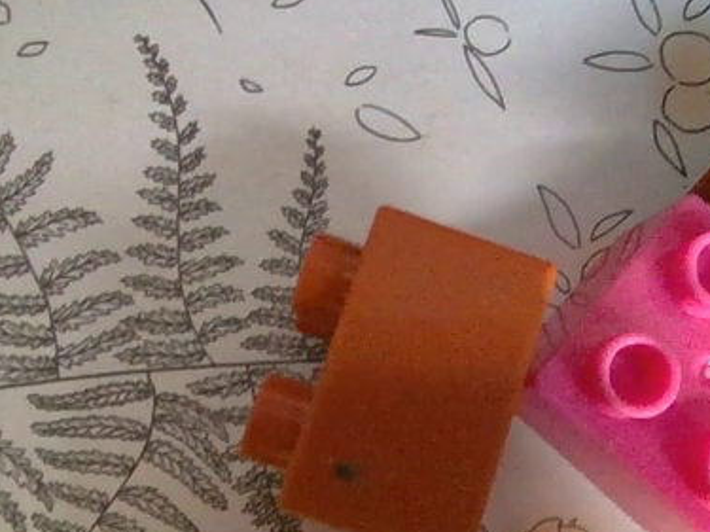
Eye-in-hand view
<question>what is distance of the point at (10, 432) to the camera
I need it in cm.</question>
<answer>Its depth is about 9.7cm.</answer>
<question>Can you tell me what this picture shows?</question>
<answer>An orange toy brick lying on its side next to a pink one, on a white surface printed with line drawings of ferns and leaves.</answer>
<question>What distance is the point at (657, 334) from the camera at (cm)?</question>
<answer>It's about 8.4cm away.</answer>
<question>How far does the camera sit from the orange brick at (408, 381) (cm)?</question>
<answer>7.0cm or so.</answer>
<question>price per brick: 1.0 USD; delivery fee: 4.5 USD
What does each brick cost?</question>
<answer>Each brick costs 1.0 USD.</answer>
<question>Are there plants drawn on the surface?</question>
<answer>Yes, ferns and leaves.</answer>
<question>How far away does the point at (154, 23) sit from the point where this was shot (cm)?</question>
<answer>Close to 11.0cm.</answer>
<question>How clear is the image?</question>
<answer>It is a little soft and grainy, but the main things are easy to make out.</answer>
